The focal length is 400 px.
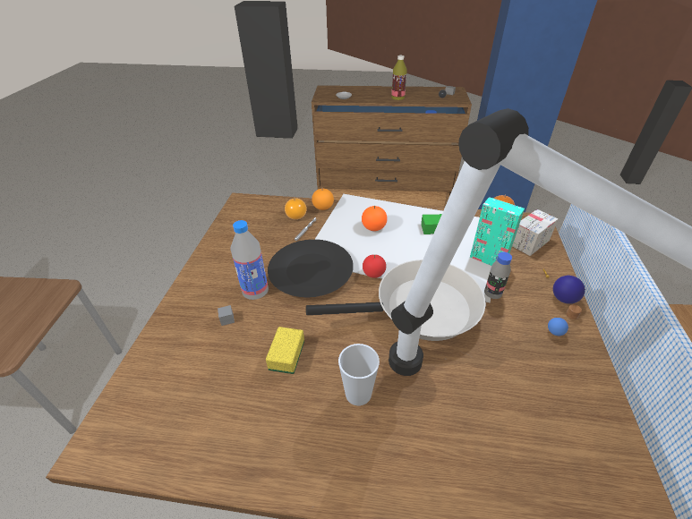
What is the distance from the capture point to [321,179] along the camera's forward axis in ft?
7.606

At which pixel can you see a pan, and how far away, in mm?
[448,302], 950 mm

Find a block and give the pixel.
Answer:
(226, 315)

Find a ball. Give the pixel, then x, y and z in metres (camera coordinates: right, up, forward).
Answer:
[558, 327], at (0.454, -0.145, 0.858)

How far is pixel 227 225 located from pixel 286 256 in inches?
9.87

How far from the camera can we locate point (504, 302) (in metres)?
0.958

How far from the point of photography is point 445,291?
3.211 feet

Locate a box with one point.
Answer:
(534, 232)

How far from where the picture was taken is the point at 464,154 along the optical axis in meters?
0.455

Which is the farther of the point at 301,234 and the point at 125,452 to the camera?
the point at 301,234

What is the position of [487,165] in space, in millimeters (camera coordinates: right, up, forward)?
(155, 103, 439)

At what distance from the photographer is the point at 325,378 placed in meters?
0.812

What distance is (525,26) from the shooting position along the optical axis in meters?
1.925

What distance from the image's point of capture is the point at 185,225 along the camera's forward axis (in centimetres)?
266.9

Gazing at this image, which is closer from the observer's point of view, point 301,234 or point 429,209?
point 301,234

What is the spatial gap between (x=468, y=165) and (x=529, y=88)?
199.4cm

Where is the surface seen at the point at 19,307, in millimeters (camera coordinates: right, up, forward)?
(-1236, -181, 1525)

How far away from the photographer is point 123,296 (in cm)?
219.3

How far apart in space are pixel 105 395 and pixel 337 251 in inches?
23.97

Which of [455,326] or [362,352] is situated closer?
[362,352]

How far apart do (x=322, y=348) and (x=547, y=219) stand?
694mm
